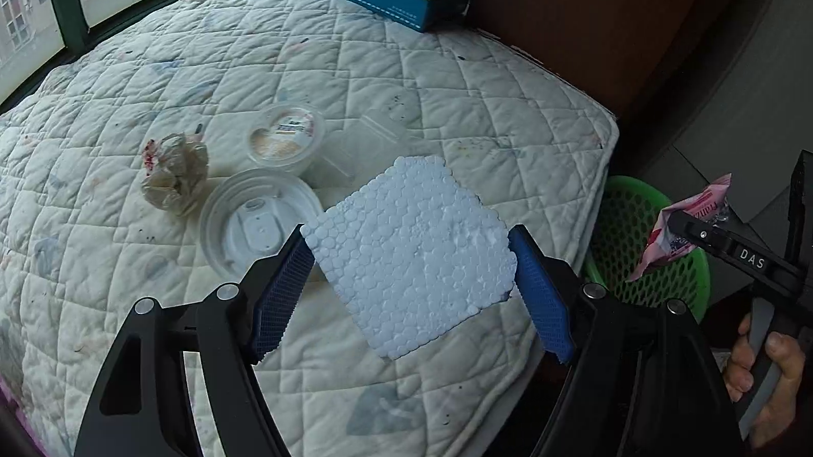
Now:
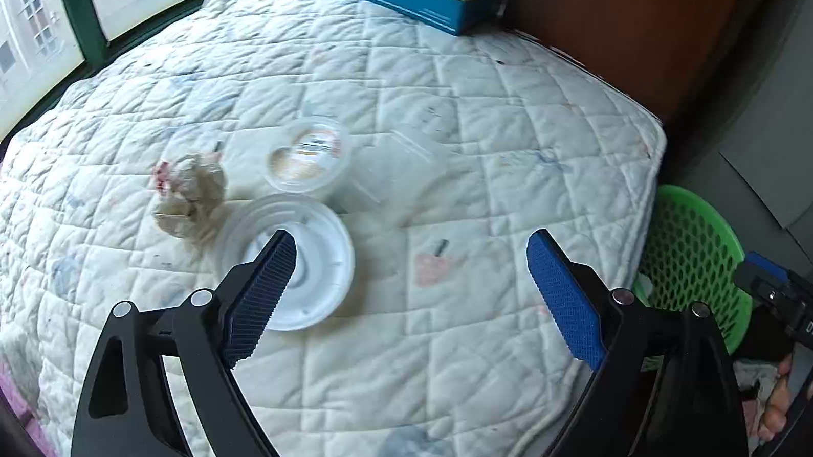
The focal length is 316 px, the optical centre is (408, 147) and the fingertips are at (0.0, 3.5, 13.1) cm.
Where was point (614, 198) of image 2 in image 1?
[566, 182]
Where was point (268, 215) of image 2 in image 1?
[247, 189]
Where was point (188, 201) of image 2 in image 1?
[174, 175]
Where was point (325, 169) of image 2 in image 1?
[301, 147]
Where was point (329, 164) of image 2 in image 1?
[305, 142]
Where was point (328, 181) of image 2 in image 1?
[304, 157]
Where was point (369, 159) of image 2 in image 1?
[340, 140]
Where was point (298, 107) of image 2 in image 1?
[273, 93]
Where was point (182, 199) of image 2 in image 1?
[170, 173]
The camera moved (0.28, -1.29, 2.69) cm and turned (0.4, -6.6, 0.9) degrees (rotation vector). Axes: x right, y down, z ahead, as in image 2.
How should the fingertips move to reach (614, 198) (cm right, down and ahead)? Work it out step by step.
In image 1: (566, 182)
Lens distortion: too large to triangulate
Depth ≈ 24.8 cm
Right of the camera ≈ 19.4 cm
Down from the camera ≈ 4.8 cm
Offset = (right, down, depth) - fingertips = (19.4, 4.8, 24.8) - (0.0, 3.5, 13.1) = (19.4, 1.3, 11.7) cm
Between the fingers? no
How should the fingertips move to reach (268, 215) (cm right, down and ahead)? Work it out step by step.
In image 1: (247, 189)
Lens distortion: too large to triangulate
Depth ≈ 20.7 cm
Right of the camera ≈ -10.1 cm
Down from the camera ≈ 4.9 cm
Offset = (right, down, depth) - fingertips = (-10.1, 4.9, 20.7) - (0.0, 3.5, 13.1) = (-10.1, 1.4, 7.6) cm
Between the fingers? no
